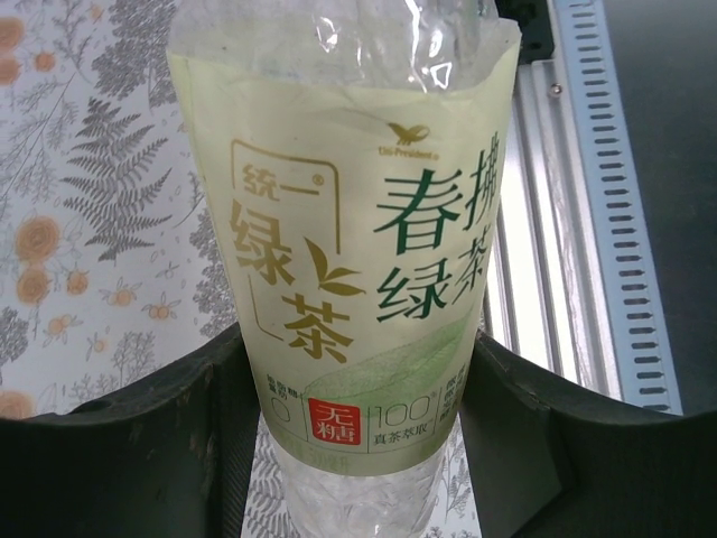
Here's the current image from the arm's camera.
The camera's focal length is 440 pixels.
nearer to lens (the pale yellow label located at (347, 258) / pixel (89, 168)) = The pale yellow label located at (347, 258)
spatial distance the pale yellow label located at (347, 258) to pixel (191, 458) = 4.9 cm
pixel (24, 128) distance to camera = 39.9 cm
